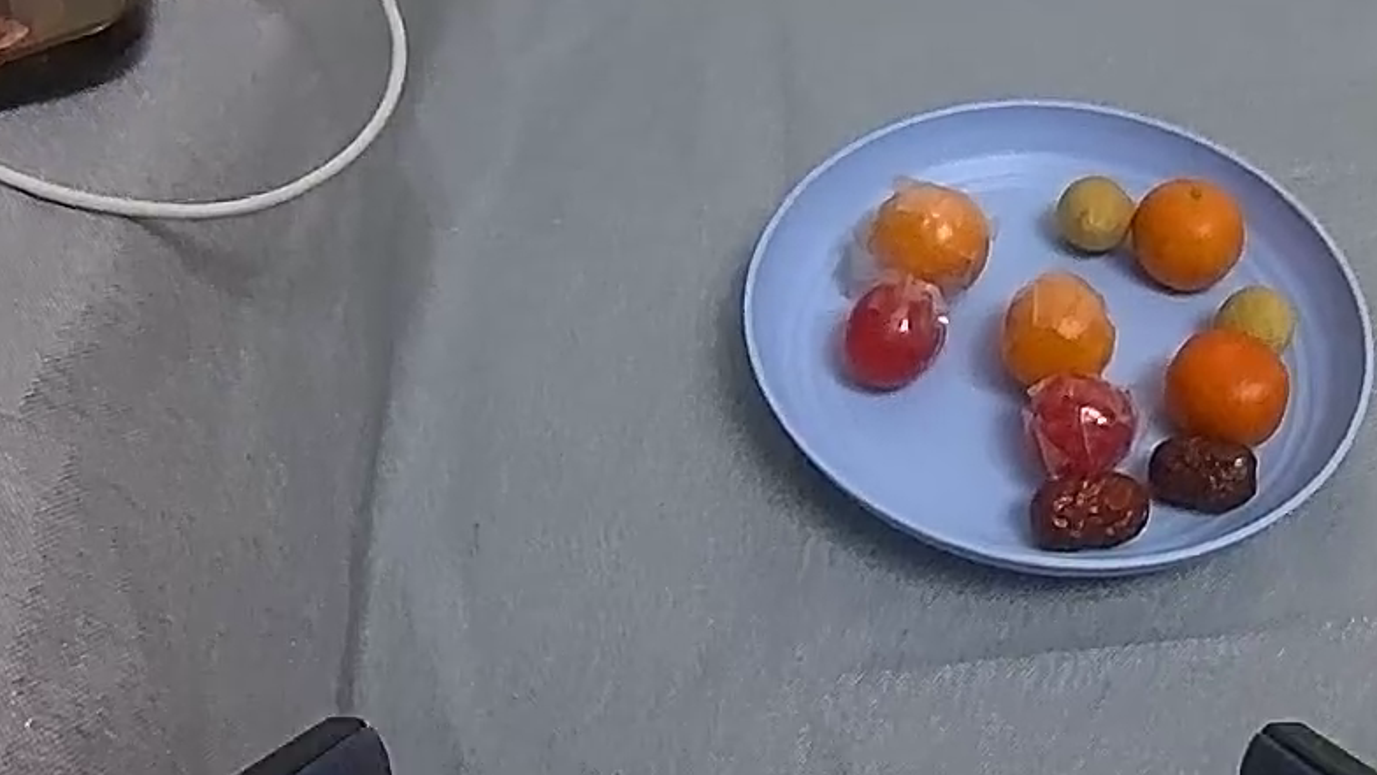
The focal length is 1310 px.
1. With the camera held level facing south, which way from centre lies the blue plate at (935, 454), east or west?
west
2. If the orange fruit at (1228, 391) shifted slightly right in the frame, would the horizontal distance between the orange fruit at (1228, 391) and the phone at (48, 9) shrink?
no
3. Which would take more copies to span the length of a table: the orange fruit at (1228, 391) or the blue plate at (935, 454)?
the orange fruit
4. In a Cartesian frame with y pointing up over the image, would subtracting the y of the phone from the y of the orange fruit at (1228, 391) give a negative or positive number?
negative
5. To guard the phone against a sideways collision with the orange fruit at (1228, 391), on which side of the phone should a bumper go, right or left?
right
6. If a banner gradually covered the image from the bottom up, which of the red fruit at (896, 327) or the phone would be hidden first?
the red fruit
